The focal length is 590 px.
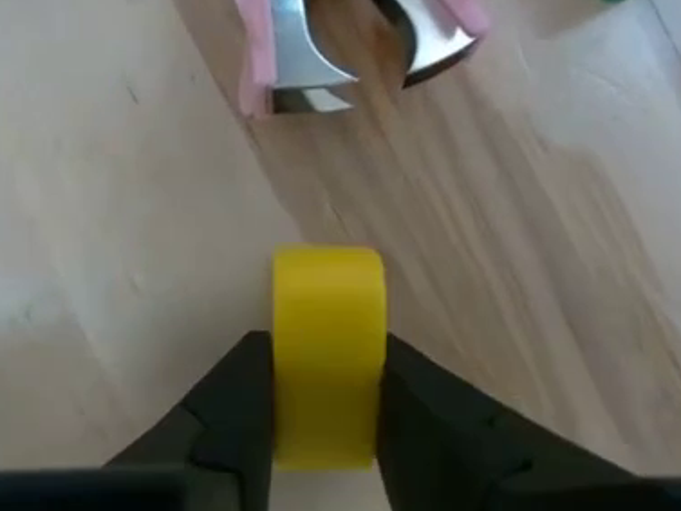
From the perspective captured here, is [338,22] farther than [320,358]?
Yes

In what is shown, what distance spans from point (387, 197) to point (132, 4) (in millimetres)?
62

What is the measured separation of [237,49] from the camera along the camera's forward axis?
113mm

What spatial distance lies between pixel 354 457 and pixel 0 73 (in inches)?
3.66

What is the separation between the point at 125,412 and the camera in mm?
103

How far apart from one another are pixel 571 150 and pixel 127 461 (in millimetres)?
110

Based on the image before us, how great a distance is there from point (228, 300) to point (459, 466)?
0.055m

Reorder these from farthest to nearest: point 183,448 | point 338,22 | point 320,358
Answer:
point 338,22 > point 320,358 > point 183,448

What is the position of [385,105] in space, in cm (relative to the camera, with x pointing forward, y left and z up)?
(12.0, -0.9, 3.0)

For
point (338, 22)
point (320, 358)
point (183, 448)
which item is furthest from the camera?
point (338, 22)

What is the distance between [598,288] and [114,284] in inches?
3.91

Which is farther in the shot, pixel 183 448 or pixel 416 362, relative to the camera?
pixel 416 362

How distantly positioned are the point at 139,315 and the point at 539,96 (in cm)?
9.4

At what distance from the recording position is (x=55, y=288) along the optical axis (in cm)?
10.1

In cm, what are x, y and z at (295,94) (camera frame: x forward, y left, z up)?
(9.4, 0.8, 2.6)

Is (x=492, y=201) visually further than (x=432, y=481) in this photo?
Yes

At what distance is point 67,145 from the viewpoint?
103 mm

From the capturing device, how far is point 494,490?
0.063 meters

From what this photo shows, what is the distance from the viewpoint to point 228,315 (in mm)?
109

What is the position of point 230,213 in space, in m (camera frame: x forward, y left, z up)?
(0.110, 0.021, 0.008)

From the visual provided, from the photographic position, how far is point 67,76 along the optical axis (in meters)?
0.104

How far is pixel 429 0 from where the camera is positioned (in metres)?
0.100

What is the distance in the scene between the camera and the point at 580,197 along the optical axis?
13.0cm
